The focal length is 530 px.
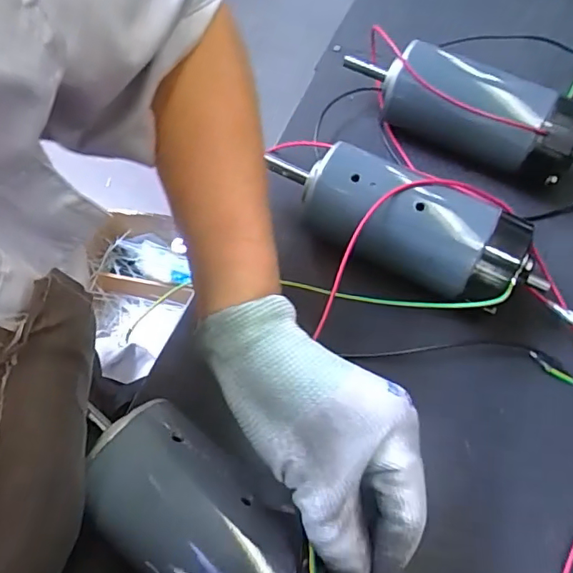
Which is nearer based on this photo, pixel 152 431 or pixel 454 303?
pixel 152 431

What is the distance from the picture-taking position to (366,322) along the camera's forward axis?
386 mm

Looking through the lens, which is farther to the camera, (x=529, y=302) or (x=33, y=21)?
(x=529, y=302)

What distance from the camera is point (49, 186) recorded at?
195mm

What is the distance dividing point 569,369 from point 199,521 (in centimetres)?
28.1

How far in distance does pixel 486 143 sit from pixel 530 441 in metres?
0.246

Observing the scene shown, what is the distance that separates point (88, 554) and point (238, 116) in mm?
260

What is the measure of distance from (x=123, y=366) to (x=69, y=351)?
0.261m

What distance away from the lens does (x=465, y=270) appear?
36.9cm

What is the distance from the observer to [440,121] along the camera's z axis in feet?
1.524

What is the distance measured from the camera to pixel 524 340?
39.1 cm

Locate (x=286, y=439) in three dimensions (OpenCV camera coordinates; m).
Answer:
(0.000, 0.065, 0.224)

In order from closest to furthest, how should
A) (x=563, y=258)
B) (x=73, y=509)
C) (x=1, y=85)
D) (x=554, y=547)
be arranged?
(x=1, y=85)
(x=73, y=509)
(x=554, y=547)
(x=563, y=258)

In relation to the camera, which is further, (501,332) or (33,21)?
(501,332)

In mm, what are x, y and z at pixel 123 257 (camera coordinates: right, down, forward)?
(-285, -51, 926)

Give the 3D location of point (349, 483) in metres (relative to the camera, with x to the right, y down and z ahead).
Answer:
(0.027, 0.084, 0.225)

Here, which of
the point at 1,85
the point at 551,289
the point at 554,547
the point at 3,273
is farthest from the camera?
the point at 551,289

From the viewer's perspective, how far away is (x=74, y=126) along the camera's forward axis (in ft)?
0.931

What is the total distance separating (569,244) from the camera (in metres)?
0.452

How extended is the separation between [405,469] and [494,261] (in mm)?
191

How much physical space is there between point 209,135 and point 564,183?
1.113ft

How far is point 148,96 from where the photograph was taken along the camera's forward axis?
26.0cm

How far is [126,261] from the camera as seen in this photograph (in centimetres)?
93.8
